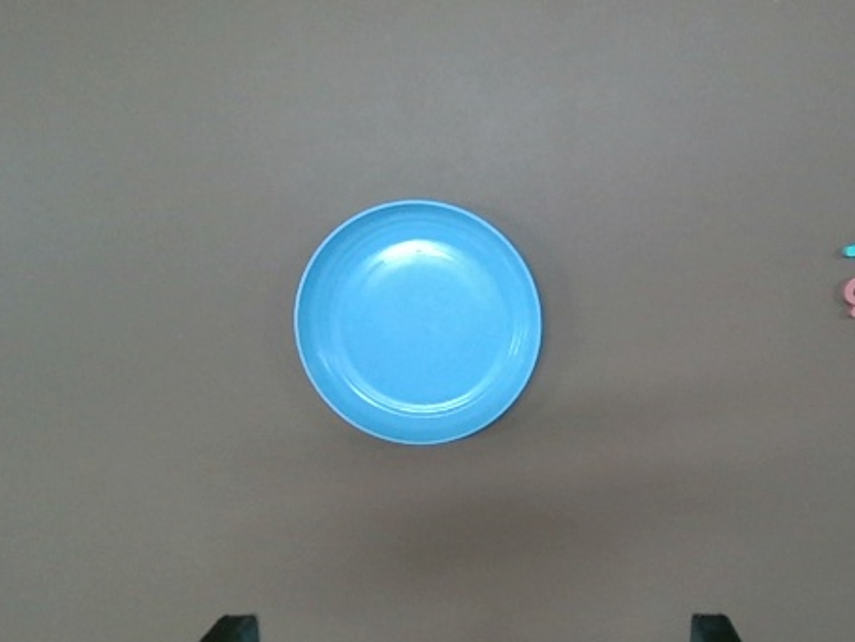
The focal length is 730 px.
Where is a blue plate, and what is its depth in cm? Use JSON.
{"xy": [419, 322], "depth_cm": 60.1}
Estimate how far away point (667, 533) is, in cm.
64.2
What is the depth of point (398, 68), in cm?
57.8
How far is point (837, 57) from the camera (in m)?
0.58
